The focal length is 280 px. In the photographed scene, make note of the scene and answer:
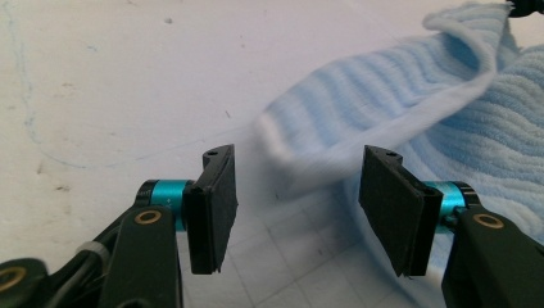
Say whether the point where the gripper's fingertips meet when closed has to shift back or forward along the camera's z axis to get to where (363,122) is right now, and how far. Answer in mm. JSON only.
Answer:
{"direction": "forward", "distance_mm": 32}

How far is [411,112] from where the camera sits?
14.9cm

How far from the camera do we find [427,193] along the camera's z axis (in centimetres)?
7.1

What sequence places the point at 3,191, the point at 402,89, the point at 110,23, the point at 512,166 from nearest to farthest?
1. the point at 3,191
2. the point at 512,166
3. the point at 402,89
4. the point at 110,23

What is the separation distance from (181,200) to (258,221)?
5.6 cm

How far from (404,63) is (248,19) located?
132 mm

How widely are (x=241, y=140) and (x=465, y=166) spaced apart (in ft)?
0.401

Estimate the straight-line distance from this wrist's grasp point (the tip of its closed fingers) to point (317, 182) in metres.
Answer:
0.025

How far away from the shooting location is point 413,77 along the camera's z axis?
0.542 feet

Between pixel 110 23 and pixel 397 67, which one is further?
pixel 110 23

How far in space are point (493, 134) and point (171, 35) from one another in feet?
0.689

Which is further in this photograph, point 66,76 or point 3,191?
point 66,76

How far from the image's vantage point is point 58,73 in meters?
0.155

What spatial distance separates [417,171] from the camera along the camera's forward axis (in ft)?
0.483

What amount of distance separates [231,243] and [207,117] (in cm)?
7.3

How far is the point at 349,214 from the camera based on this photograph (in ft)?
0.449

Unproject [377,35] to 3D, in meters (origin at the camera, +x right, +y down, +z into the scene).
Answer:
(0.099, -0.111, 0.260)

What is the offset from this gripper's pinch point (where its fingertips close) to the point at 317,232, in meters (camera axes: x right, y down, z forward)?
(0.011, 0.029, 0.014)

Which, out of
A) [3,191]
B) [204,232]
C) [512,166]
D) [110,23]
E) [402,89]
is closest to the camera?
[204,232]

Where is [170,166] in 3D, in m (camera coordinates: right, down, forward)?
(-0.049, 0.006, 0.134)

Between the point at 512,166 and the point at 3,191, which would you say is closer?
the point at 3,191

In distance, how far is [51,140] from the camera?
130mm

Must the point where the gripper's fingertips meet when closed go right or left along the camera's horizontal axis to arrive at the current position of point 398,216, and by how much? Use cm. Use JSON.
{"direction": "right", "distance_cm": 2.6}

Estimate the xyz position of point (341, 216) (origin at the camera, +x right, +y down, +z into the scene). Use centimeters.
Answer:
(3.4, 3.0, 13.6)

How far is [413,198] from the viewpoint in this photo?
71mm

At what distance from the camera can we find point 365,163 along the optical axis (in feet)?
0.337

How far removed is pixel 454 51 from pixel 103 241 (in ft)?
0.668
